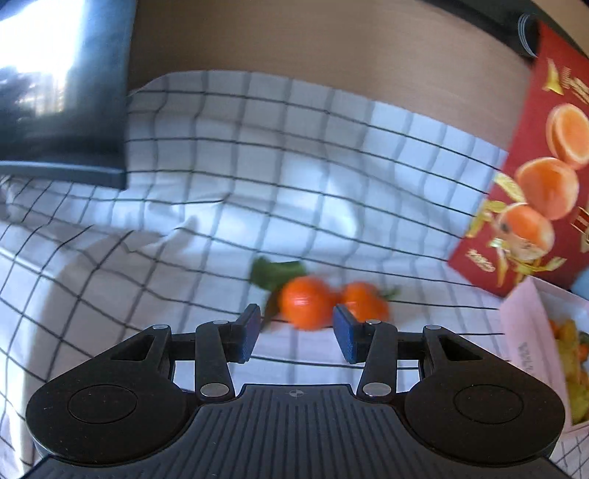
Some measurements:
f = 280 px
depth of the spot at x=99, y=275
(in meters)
0.19

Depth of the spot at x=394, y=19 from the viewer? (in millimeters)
204

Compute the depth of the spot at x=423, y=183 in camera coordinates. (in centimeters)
32

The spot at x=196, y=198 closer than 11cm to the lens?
no

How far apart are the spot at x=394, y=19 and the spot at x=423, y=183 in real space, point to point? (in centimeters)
21

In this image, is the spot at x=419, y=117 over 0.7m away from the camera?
no

